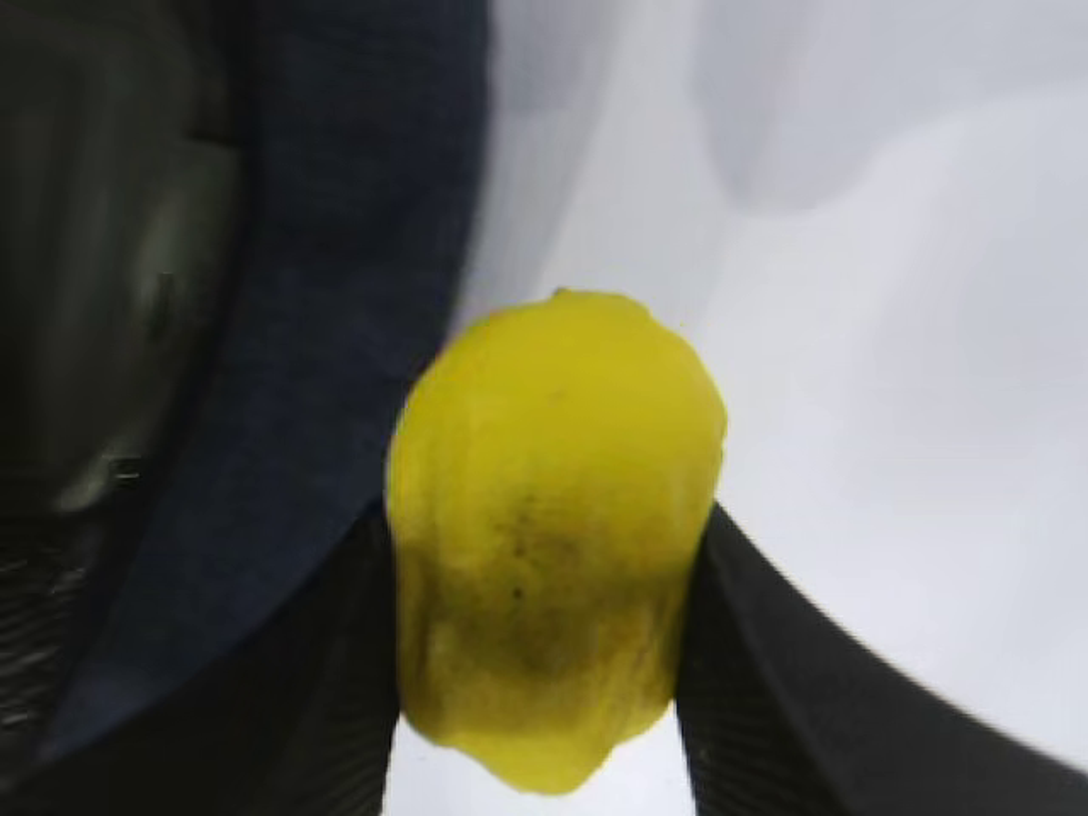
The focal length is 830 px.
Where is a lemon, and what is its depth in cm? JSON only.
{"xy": [561, 434], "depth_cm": 9.7}
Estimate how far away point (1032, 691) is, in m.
0.209
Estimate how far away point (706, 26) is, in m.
0.209
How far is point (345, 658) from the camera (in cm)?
7.9
